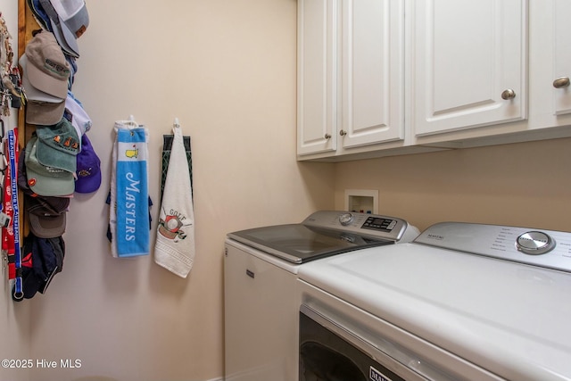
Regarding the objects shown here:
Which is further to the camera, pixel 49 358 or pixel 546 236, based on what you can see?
pixel 49 358

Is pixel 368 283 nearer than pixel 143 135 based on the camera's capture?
Yes

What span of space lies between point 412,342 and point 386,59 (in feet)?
3.45

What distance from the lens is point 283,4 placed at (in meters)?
1.68

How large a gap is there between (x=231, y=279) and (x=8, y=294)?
2.71 ft

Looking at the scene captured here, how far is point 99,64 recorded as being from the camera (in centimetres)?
128

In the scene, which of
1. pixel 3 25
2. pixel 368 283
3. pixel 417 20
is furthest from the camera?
pixel 417 20

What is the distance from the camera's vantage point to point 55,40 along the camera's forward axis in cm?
99

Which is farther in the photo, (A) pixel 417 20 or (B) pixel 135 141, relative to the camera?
(B) pixel 135 141

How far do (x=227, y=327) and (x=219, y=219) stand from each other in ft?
1.90

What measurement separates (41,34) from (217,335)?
5.17ft

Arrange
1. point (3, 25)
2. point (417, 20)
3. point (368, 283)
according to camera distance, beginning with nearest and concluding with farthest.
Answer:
point (368, 283) < point (3, 25) < point (417, 20)

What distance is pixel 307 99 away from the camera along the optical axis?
162 centimetres

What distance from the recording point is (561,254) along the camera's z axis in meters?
0.77

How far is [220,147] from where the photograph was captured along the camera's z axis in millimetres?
1536

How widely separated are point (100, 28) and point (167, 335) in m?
1.56

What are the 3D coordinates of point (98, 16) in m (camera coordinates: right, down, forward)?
(-0.88, -0.82, 1.27)

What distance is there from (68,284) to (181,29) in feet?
4.48

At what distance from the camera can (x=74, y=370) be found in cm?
127

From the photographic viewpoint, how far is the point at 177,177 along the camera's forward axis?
4.50ft

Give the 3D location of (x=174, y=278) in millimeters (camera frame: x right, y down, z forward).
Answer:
(-590, 469, 1440)

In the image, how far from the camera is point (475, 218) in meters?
1.16

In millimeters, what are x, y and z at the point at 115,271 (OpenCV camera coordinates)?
(-832, 397, 1327)
